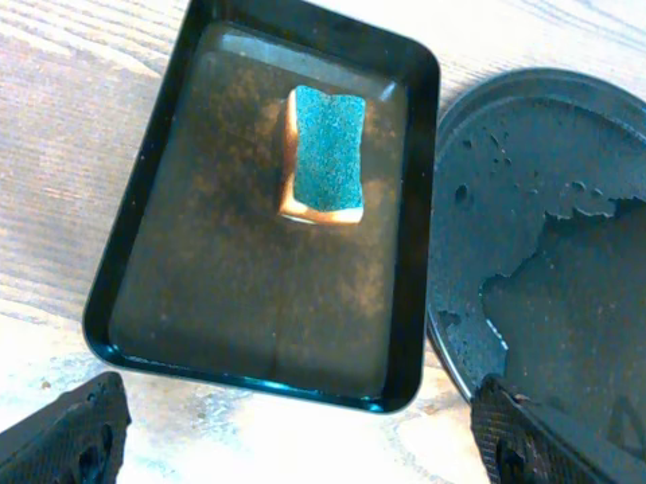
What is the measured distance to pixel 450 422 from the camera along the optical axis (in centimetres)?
29.1

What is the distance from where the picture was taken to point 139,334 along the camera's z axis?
0.806 ft

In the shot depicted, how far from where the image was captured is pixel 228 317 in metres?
0.26

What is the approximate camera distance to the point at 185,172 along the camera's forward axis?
284mm

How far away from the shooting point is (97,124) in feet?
0.91

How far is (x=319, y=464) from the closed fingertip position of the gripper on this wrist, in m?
0.19

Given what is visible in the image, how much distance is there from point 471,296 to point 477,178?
0.328 feet

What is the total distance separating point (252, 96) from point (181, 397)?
8.32 inches

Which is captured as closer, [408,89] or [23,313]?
[23,313]

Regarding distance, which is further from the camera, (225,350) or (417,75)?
(417,75)

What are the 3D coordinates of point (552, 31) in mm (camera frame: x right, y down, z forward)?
(234, -215, 456)

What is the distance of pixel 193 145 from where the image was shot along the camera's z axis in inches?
11.49

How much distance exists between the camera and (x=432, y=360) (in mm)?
301

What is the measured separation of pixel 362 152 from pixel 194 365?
193mm

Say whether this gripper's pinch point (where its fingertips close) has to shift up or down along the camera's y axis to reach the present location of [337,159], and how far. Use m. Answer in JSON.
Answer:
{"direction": "up", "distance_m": 0.089}

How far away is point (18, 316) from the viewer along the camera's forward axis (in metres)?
0.23

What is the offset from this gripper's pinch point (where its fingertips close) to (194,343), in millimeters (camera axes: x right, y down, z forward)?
(-70, 26, 159)

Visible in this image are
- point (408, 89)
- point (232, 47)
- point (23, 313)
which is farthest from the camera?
point (408, 89)

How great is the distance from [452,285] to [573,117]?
22.7cm

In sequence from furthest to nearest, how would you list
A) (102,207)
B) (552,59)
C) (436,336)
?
1. (552,59)
2. (436,336)
3. (102,207)

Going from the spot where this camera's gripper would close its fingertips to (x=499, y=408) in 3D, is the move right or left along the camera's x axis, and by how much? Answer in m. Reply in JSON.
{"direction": "right", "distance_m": 0.040}

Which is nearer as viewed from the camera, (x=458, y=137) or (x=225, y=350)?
(x=225, y=350)

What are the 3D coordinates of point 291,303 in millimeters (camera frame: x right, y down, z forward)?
(-21, 39, 280)

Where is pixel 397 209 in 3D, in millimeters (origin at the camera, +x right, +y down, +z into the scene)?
(54, -24, 325)

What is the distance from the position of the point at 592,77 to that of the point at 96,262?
1.485ft

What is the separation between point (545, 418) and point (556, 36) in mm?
491

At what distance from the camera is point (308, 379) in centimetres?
26.8
